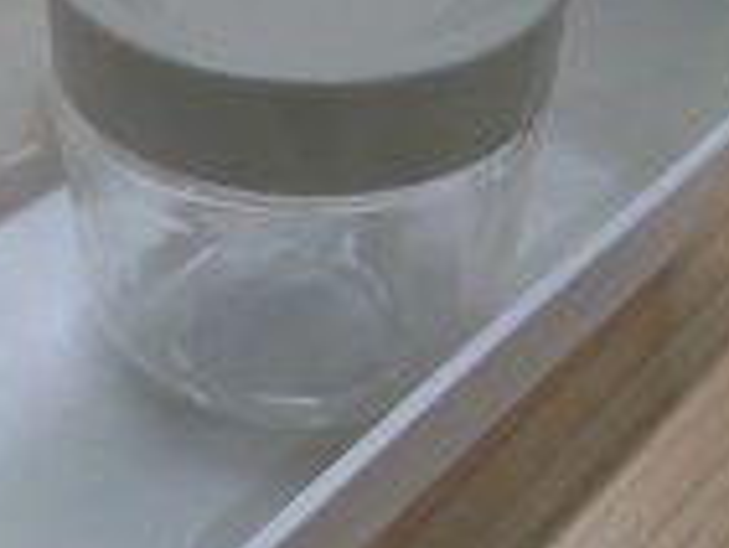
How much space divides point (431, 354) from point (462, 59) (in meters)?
0.067

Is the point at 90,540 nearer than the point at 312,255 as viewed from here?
No

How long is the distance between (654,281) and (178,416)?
0.362ft

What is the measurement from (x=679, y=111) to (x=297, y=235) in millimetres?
121

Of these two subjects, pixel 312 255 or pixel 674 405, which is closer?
pixel 312 255

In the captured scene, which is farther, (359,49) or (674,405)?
(674,405)

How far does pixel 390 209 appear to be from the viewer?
6.39 inches

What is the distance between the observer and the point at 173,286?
0.592ft

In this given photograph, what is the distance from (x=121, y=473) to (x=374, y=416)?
0.049m

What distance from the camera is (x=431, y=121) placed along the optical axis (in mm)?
153

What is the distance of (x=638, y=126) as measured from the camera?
26.2 centimetres

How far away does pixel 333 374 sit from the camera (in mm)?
194

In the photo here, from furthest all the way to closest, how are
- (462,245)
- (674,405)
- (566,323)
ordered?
(674,405) → (566,323) → (462,245)

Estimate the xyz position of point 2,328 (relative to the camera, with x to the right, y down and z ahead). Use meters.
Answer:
(-0.076, 0.011, 0.231)

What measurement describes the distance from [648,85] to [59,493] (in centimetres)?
15.2

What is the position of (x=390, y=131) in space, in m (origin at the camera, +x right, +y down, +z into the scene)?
(0.003, -0.018, 0.151)

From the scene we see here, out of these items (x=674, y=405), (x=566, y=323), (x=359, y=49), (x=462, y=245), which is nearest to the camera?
(x=359, y=49)

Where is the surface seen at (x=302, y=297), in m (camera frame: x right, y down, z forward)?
(-0.010, 0.004, 0.176)

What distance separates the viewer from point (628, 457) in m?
0.220

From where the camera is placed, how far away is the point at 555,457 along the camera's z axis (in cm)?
21.9

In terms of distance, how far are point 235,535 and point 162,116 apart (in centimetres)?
8.4

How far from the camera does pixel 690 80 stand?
0.811 ft

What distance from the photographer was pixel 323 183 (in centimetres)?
15.4
